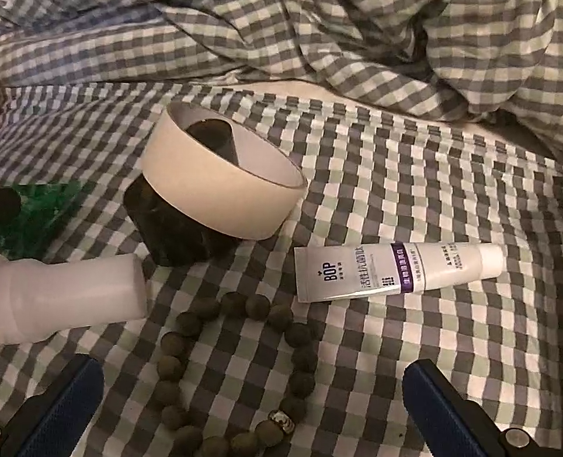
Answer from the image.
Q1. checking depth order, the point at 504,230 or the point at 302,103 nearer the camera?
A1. The point at 504,230.

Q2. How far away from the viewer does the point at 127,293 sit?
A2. Roughly 14.6 centimetres.

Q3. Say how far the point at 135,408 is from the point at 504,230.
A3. Roughly 23.6 centimetres.

